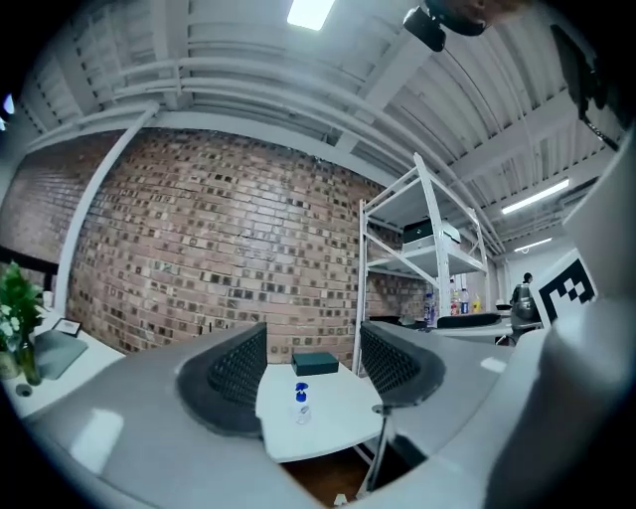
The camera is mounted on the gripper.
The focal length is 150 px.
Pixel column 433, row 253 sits 61.1 cm from the camera.
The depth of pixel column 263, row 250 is 87.6 cm.
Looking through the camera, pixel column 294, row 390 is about 50.7 cm away.
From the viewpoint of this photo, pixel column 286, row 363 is 75.6 cm away.
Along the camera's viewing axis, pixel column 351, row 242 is 113.4 cm out.
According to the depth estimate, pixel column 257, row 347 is 7.8 cm from the camera.
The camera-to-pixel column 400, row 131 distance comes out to 101.4 cm.
